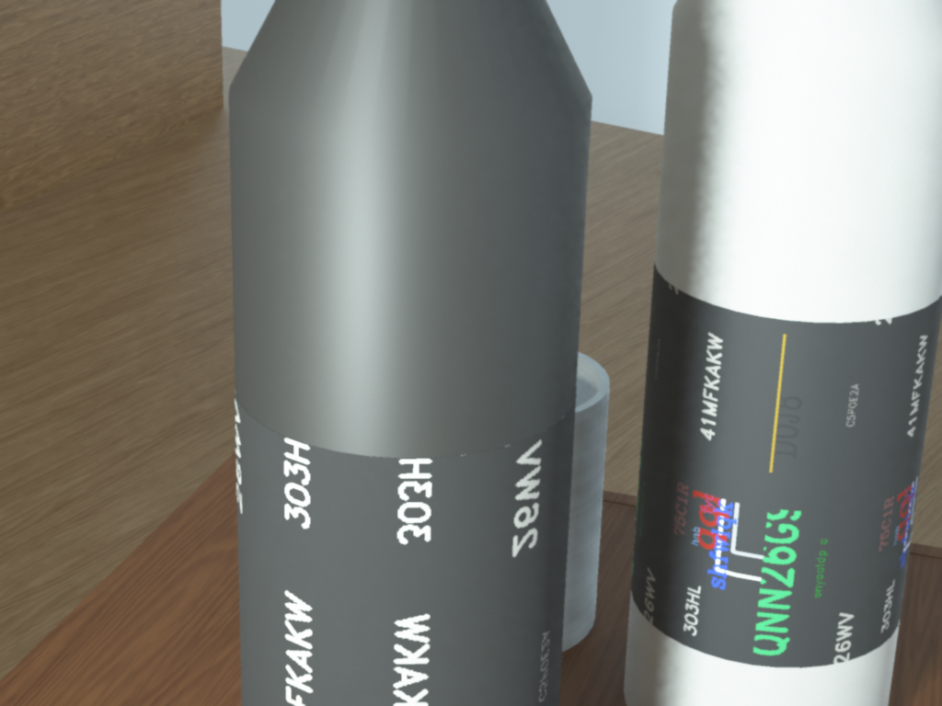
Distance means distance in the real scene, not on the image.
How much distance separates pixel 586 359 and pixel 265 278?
0.781ft

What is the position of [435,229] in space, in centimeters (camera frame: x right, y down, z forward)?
(-0.8, -2.8, 42.0)

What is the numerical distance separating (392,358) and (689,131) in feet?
0.474

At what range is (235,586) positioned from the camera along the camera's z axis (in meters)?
0.690

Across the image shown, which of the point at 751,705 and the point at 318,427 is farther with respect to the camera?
the point at 751,705

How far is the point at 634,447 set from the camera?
3.551 metres

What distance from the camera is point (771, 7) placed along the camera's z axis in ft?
1.662

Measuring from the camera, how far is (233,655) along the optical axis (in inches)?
25.44

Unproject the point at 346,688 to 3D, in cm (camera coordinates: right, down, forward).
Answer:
(-3.1, 8.5, 46.9)

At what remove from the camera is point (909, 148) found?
51.5cm

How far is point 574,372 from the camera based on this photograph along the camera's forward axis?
0.470 m

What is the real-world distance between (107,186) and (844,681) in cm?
450.6

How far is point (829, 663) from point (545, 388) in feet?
0.582

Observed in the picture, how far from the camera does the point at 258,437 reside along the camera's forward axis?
18.10 inches

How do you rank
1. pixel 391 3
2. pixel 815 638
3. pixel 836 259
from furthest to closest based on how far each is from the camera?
pixel 815 638 > pixel 836 259 > pixel 391 3

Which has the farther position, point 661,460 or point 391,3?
point 661,460

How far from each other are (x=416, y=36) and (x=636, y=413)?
3.304m

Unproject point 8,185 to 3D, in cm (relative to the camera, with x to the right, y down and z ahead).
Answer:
(-116.5, -42.3, 469.9)

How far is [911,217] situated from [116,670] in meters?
0.306

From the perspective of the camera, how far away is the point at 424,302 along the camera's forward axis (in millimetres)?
427

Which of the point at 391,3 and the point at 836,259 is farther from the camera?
the point at 836,259

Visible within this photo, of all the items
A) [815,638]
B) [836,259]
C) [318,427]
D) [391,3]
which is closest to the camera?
[391,3]

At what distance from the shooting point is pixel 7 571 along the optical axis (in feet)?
10.010
